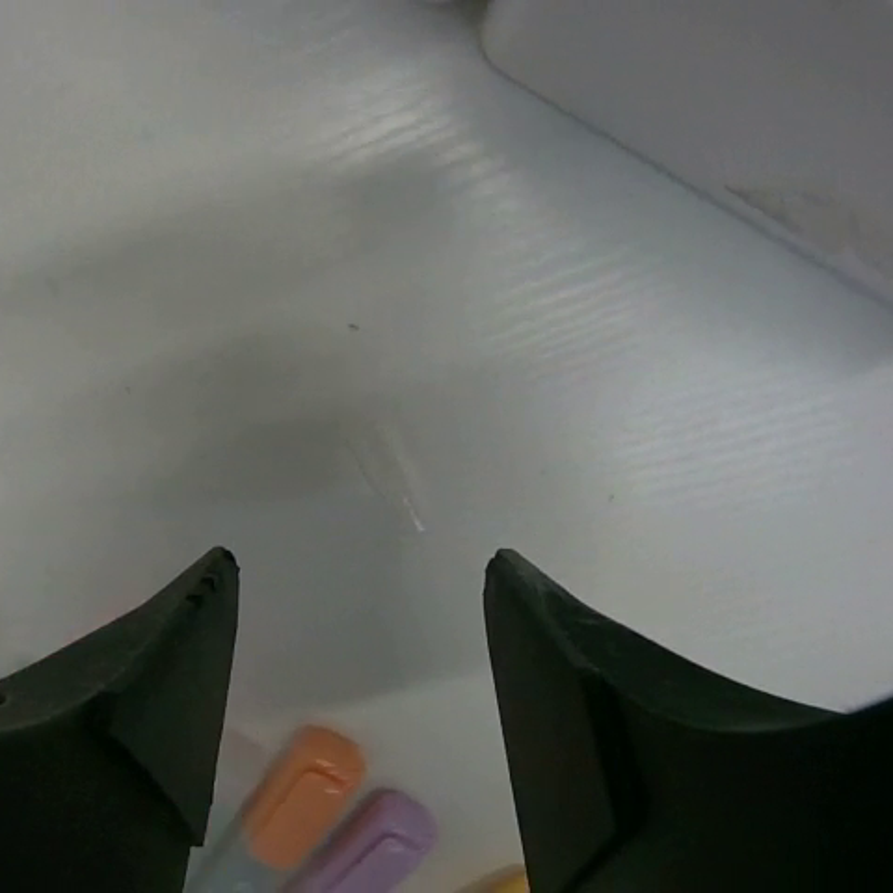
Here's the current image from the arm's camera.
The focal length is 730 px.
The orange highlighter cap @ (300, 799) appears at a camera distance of 222 mm.
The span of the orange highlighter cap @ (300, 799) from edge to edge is 26 mm.
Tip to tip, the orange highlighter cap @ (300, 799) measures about 48 mm.
